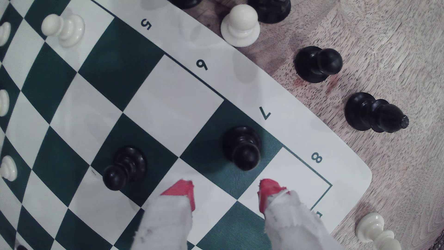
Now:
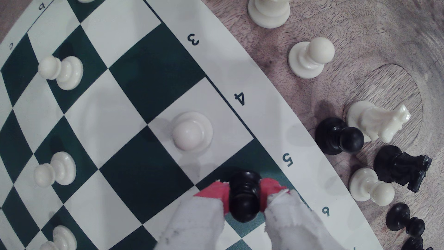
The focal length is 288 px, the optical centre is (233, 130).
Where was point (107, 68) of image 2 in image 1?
[23, 17]
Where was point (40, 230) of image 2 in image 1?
out of view
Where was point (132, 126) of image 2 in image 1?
[36, 46]
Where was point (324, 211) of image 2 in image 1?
[199, 64]
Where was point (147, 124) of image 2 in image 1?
[44, 40]
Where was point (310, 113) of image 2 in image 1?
out of view
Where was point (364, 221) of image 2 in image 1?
[260, 71]
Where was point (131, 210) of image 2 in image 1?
[41, 115]
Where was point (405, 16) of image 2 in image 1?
out of view
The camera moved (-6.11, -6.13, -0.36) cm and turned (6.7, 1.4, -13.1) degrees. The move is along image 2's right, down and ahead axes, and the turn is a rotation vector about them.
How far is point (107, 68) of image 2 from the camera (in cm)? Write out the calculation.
Match in image 1: (23, 17)
Lens distortion: too large to triangulate
Depth ≈ 13.0 cm
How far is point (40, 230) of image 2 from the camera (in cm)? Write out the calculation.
Match in image 1: out of view, so can't triangulate
Depth ≈ 13.3 cm
